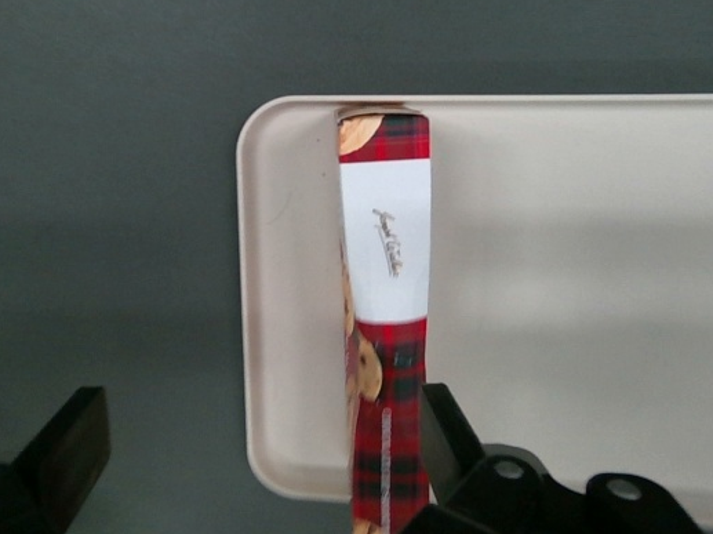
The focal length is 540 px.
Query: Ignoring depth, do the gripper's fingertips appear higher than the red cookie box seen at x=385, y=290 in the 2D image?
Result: No.
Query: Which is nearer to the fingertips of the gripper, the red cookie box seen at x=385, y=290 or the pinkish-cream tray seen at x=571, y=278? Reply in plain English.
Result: The red cookie box.
